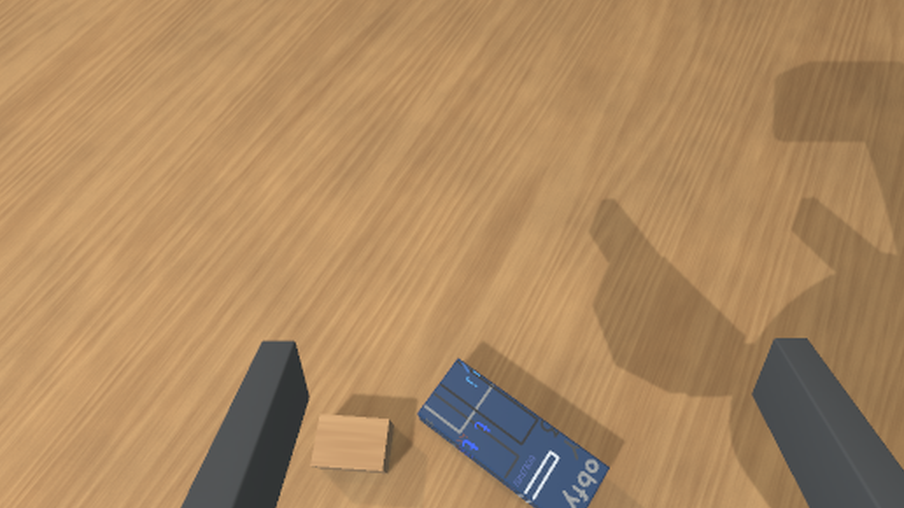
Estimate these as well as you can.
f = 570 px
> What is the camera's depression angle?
66 degrees.
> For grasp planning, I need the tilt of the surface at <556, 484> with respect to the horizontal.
0 degrees.
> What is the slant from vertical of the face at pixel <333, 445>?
90 degrees.
